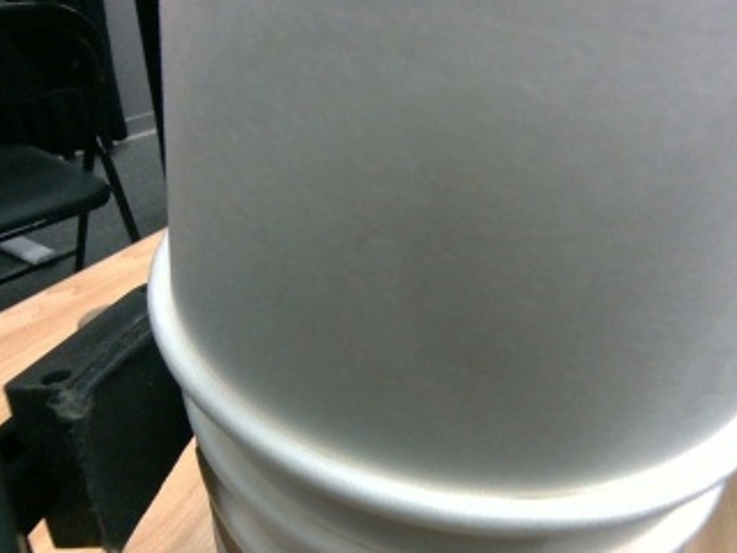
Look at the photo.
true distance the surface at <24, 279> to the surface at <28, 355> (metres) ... 1.37
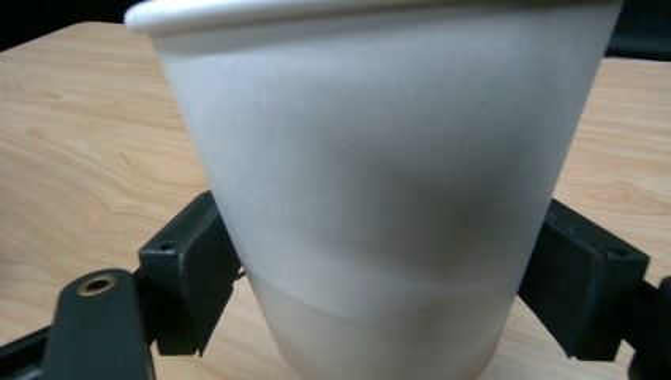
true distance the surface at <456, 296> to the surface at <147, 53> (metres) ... 0.49
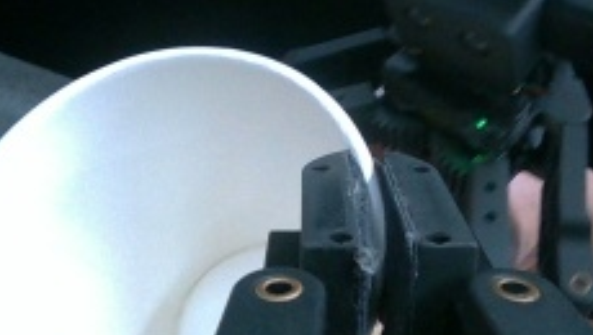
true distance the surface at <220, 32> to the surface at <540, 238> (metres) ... 1.18
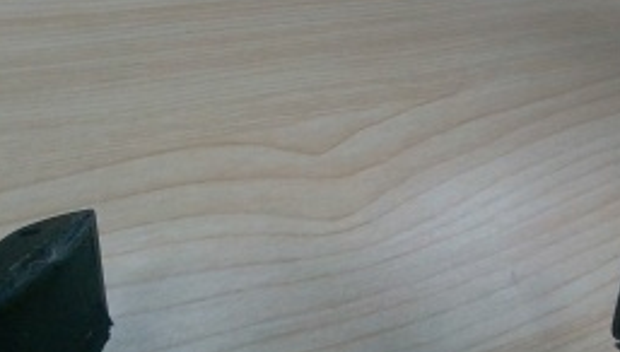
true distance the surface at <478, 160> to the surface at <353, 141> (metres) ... 0.04
